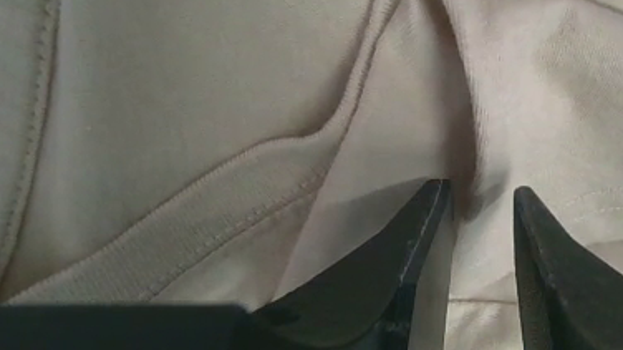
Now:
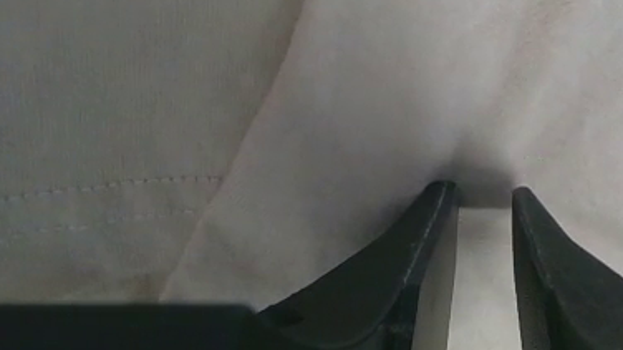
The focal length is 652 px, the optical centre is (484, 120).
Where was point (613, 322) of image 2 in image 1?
on the gripper
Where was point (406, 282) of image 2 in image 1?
on the gripper
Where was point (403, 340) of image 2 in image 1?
on the gripper
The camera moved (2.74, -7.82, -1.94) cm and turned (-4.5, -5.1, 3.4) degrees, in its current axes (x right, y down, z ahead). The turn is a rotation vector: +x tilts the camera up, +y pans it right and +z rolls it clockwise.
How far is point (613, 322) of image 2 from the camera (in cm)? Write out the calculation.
In image 1: it moves with the camera, so can't triangulate
Estimated depth ~ 7.4 cm
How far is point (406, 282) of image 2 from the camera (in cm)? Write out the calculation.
In image 1: it moves with the camera, so can't triangulate
Estimated depth ~ 8.8 cm
